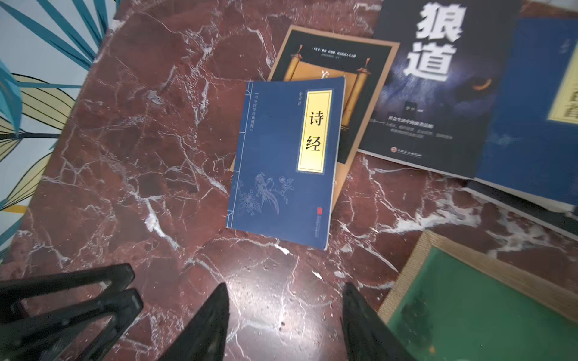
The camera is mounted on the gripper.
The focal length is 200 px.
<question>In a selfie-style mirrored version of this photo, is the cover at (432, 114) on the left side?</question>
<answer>yes</answer>
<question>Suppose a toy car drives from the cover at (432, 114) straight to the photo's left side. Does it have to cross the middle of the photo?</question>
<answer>yes</answer>
